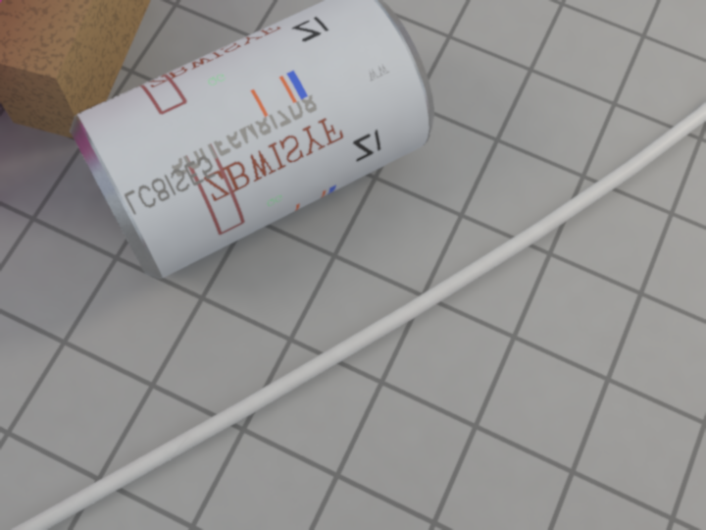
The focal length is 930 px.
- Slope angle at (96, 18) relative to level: 90°
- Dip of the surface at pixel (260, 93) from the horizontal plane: 8°
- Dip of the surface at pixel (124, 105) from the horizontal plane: 30°
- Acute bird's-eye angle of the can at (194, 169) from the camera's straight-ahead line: 57°
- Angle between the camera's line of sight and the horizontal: 68°
